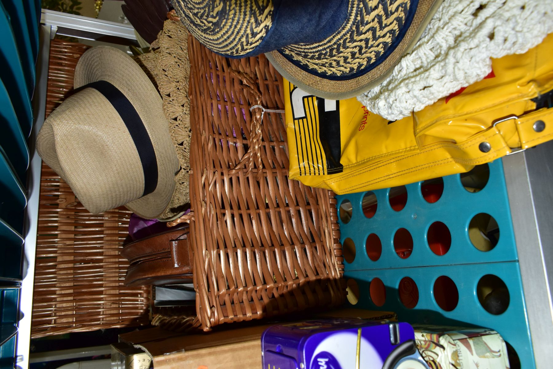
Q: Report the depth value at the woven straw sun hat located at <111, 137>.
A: Approximately 620 millimetres
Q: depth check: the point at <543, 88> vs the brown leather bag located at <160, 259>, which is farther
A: The brown leather bag located at <160, 259>
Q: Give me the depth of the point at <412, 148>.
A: Approximately 509 millimetres
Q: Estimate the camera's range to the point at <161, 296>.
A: Approximately 749 millimetres
